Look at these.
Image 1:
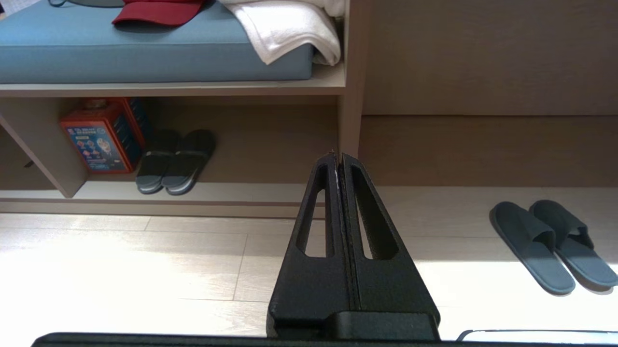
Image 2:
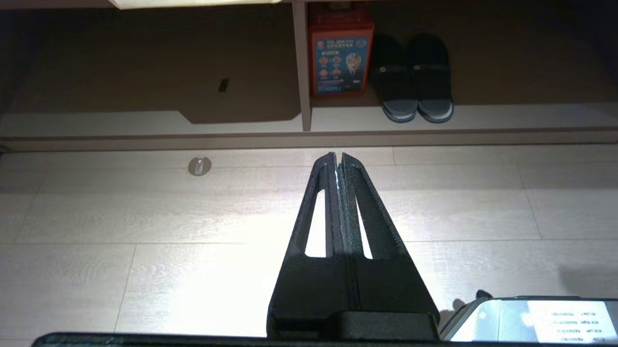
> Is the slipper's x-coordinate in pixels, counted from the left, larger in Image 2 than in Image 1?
No
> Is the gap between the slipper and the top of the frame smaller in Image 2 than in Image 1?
Yes
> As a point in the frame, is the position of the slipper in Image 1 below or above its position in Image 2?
Below
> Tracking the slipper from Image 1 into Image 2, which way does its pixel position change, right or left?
Left
